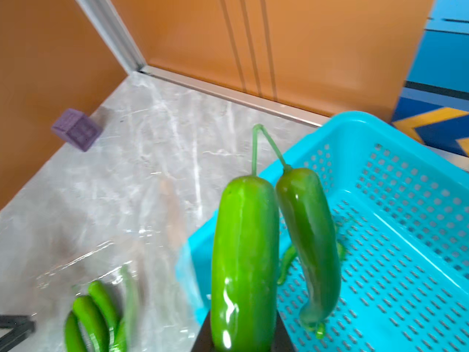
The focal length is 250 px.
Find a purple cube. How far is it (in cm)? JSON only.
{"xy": [74, 126], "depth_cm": 49.2}
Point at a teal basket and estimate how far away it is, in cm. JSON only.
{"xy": [464, 320], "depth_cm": 25.7}
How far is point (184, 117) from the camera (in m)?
0.507
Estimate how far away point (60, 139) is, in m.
0.569
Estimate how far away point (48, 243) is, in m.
0.434
